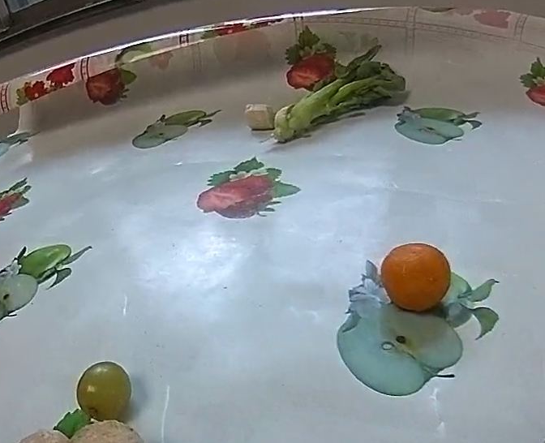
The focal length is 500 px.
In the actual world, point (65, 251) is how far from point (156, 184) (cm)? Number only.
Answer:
10.0
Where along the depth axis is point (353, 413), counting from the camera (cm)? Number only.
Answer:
19.9
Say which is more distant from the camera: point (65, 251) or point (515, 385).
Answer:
point (65, 251)
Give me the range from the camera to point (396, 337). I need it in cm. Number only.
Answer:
23.3
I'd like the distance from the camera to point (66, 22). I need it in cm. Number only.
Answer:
140.7
